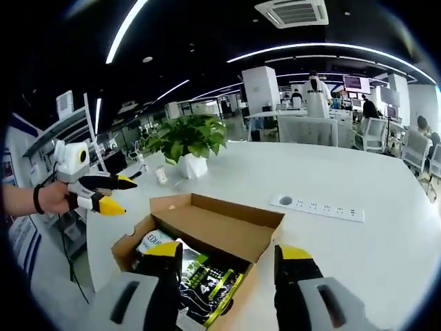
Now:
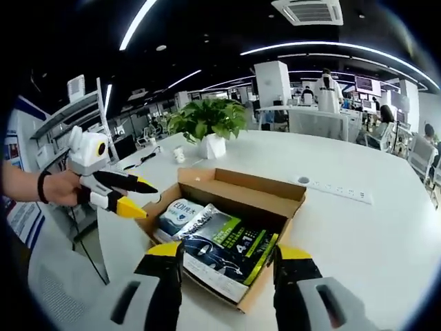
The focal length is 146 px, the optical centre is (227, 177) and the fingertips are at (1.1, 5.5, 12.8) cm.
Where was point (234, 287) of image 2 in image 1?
[194, 327]
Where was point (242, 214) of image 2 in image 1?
[211, 251]
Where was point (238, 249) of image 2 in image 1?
[202, 289]
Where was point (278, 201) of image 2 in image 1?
[252, 232]
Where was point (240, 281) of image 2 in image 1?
[201, 322]
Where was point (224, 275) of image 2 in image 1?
[186, 315]
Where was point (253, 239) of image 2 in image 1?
[218, 279]
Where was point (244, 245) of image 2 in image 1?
[207, 285]
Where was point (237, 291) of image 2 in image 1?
[197, 330]
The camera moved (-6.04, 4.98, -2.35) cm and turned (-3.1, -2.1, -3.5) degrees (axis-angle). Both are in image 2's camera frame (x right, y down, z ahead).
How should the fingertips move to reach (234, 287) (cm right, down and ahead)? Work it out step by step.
Match in image 1: (194, 327)
Lens distortion: too large to triangulate
Estimated depth ~ 14.7 cm
Right of the camera ~ 0.9 cm
Down from the camera ~ 14.0 cm
Offset = (right, down, depth) - fingertips = (0.9, 14.0, 14.7) - (1.1, 5.5, 12.8) = (-0.2, 8.5, 1.9) cm
Is that point where the fingertips would close? no
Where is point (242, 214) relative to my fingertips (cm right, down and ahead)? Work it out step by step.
Match in image 1: (211, 251)
Lens distortion: too large to triangulate
Estimated depth ~ 26.7 cm
Right of the camera ~ 2.9 cm
Down from the camera ~ 7.0 cm
Offset = (right, down, depth) - fingertips = (2.9, 7.0, 26.7) - (1.1, 5.5, 12.8) = (1.8, 1.5, 13.9) cm
Is that point where the fingertips would close? no
